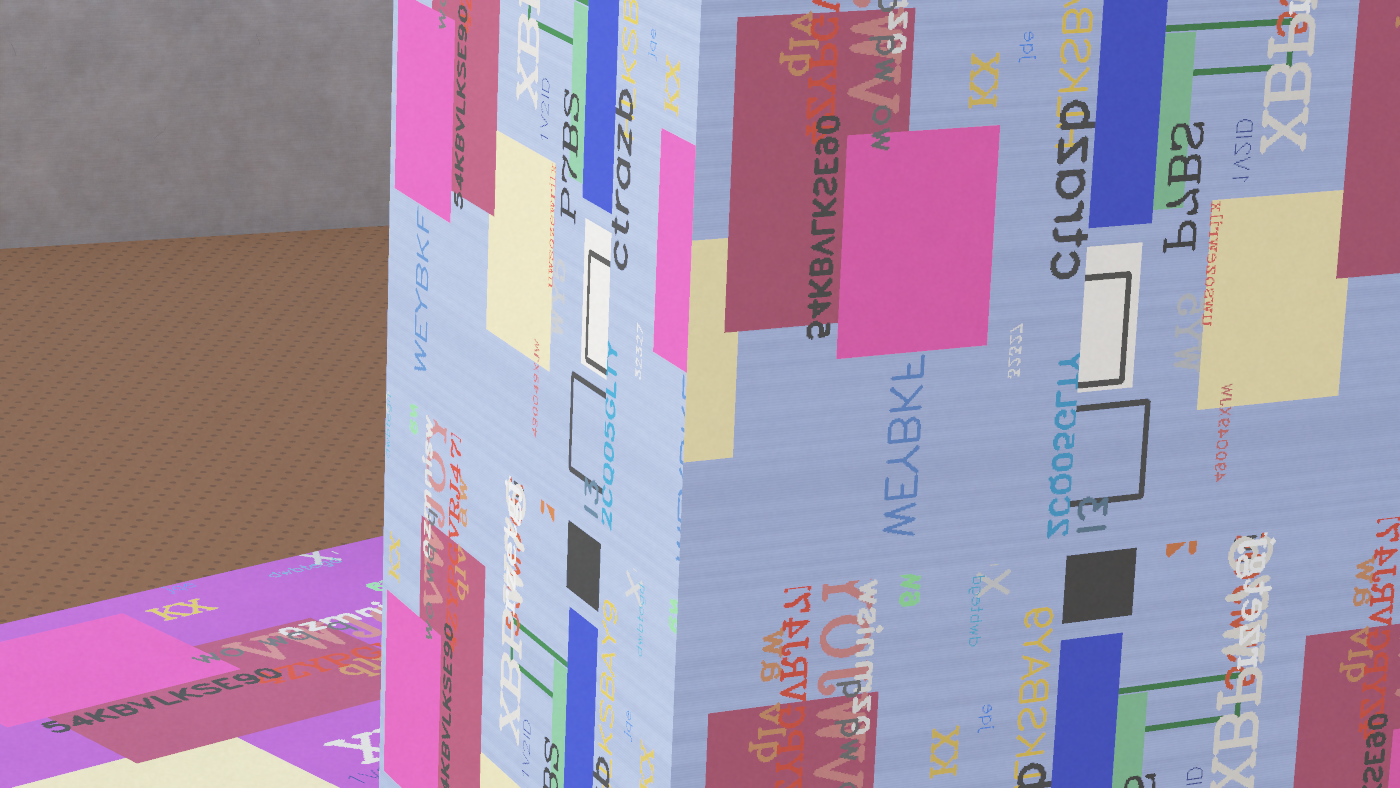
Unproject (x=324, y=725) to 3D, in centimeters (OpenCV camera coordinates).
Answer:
(-5.0, 4.4, 55.5)

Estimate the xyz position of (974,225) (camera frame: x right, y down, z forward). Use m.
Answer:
(0.020, -0.012, 0.306)

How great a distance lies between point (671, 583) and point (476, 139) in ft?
0.151

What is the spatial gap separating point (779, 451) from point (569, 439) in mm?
22

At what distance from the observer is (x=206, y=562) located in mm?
2688

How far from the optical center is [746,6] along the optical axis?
29.4cm

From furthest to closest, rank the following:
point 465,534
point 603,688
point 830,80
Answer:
point 465,534
point 603,688
point 830,80

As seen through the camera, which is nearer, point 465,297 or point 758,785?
point 758,785

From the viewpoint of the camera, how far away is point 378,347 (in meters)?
3.185

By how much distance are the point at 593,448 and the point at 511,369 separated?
1.6 cm

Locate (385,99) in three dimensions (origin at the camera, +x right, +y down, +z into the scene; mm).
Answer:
(-263, -246, 3514)

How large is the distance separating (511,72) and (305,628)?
27.6 centimetres

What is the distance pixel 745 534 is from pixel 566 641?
25 millimetres

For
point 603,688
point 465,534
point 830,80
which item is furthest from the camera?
point 465,534

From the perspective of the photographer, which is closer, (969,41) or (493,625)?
(969,41)

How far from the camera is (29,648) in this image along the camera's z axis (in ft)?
1.899

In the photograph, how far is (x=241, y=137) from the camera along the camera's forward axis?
3.475 meters

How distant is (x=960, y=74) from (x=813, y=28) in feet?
0.042

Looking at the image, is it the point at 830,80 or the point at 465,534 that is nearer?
the point at 830,80

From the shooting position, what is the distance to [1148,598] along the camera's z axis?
32.2cm

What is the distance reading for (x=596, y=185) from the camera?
311mm

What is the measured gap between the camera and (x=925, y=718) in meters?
0.316

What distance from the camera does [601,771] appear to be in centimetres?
32.0
